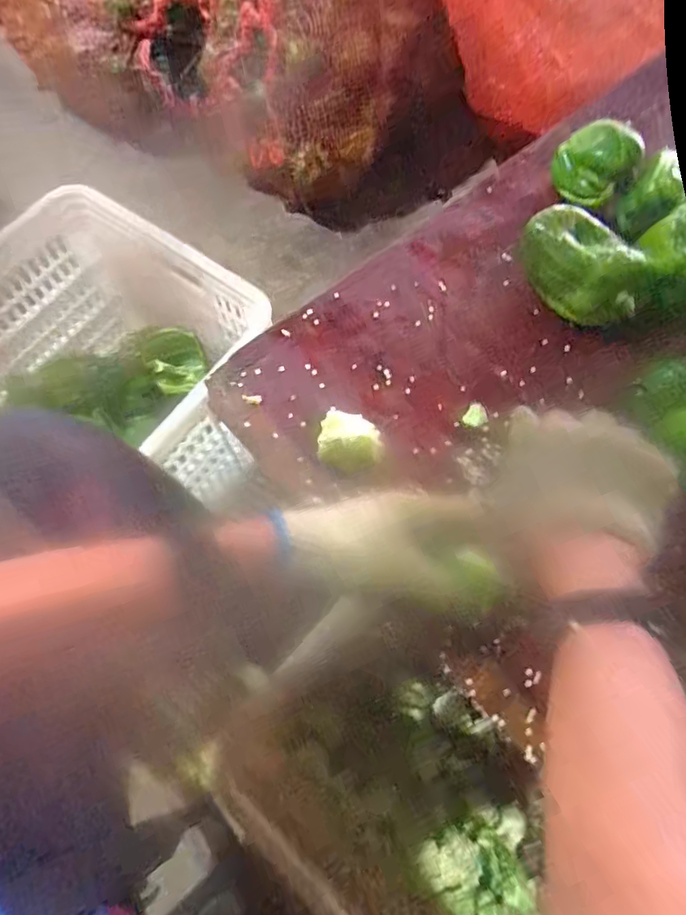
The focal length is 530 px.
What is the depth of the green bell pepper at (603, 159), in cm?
52.9
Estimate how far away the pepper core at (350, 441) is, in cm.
44.2
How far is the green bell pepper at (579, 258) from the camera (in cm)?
48.3
